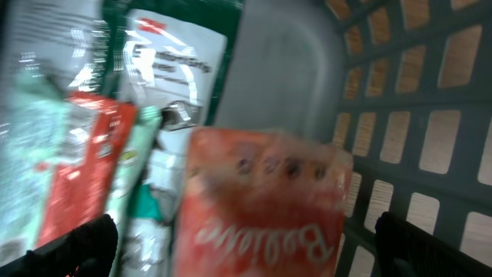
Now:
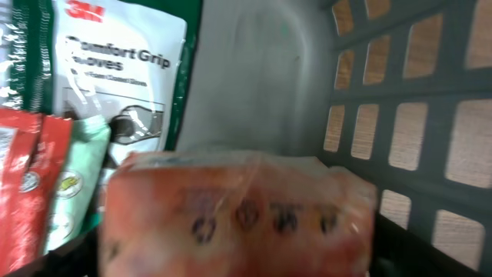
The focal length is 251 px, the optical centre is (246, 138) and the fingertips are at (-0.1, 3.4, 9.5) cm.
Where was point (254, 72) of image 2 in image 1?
[277, 81]
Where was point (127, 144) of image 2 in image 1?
[172, 130]
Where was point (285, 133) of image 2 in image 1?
[299, 133]
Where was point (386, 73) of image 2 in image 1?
[383, 88]
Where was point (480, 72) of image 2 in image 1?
[447, 91]
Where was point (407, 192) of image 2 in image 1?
[391, 180]
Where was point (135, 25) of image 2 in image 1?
[187, 38]
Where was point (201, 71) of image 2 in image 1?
[234, 77]
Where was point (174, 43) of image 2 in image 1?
[215, 54]
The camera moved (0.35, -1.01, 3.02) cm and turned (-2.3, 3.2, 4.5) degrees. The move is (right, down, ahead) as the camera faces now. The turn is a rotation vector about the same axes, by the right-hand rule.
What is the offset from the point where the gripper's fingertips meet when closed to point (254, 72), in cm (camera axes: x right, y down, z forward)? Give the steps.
Match in image 1: (277, 81)
Lens distortion: small
Without the rotation = (277, 81) rotated by (2.3, -3.2, -4.5) degrees = (258, 69)
Parallax in x = 258 - 254 = 4 px, too small to triangulate
Estimated depth ~ 14.9 cm
Right of the camera = (x - centre x) * depth / focal length = (254 - 246) * 14.9 / 251 = 0.5 cm
Down from the camera = (y - centre y) * depth / focal length = (72 - 138) * 14.9 / 251 = -3.9 cm
From the fingertips = (right, down, depth) - fingertips = (0.5, -3.9, 14.9) - (-0.1, 3.4, 9.5) = (0.6, -7.3, 5.4) cm
If I closed now, would that point be between the fingertips? no
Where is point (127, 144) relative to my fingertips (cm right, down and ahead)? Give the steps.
Match in image 1: (172, 130)
Lens distortion: small
Without the rotation = (172, 130) rotated by (2.3, -3.2, -4.5) degrees = (156, 126)
Parallax in x = 156 - 127 = 29 px
Pixels from centre = 156 - 246 = -90 px
Depth = (focal length * move right - pixels from centre * move ahead) / parallax = (251 * 0.35 - (-90) * 3.02) / 29 = (87.85 - (-271.8)) / 29 = 359.65 / 29 = 12.4 cm
Right of the camera = (x - centre x) * depth / focal length = (127 - 246) * 12.4 / 251 = -5.9 cm
Down from the camera = (y - centre y) * depth / focal length = (144 - 138) * 12.4 / 251 = 0.3 cm
From the fingertips = (right, down, depth) - fingertips = (-5.9, 0.3, 12.4) - (-0.1, 3.4, 9.5) = (-5.8, -3.1, 2.9) cm
If I closed now, would that point be between the fingertips? no
